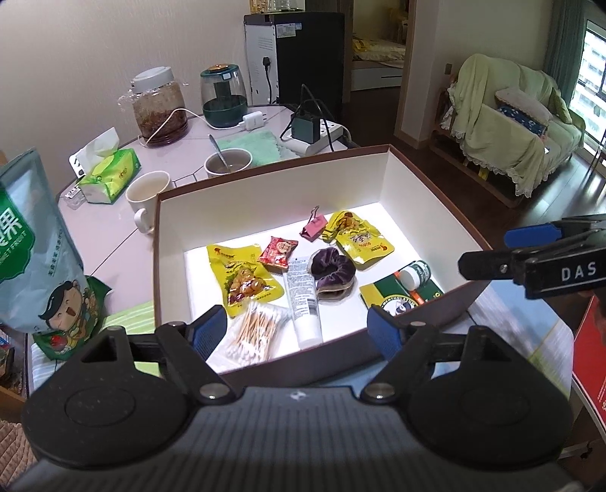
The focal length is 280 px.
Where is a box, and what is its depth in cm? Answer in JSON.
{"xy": [247, 207], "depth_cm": 39.0}
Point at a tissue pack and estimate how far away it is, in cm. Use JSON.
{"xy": [108, 178], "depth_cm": 50.1}
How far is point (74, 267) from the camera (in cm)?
27.1
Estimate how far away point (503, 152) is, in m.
1.409
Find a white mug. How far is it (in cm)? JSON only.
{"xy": [142, 192], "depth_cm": 42.2}
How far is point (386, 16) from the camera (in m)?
3.081
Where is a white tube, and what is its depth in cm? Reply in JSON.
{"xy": [299, 284], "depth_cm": 35.2}
